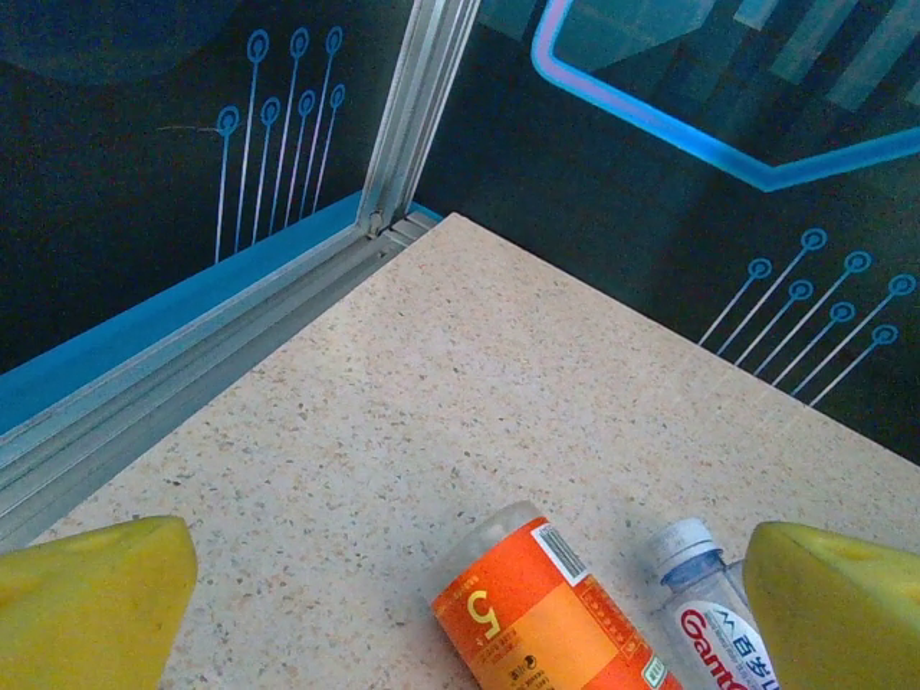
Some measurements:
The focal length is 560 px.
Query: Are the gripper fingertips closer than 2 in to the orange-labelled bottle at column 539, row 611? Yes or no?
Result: No.
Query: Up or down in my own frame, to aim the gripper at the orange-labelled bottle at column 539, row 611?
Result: Down.
